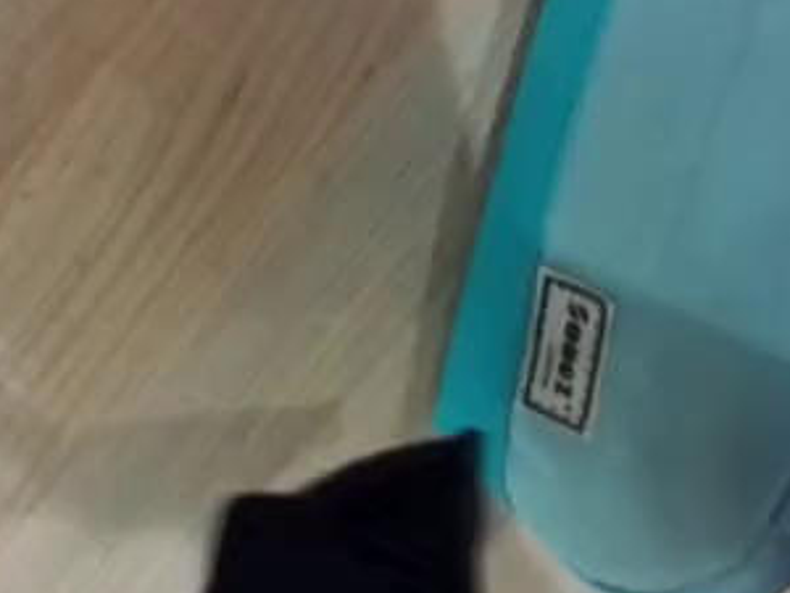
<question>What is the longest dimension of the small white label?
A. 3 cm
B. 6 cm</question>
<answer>A</answer>
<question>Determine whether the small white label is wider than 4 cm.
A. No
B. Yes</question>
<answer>A</answer>
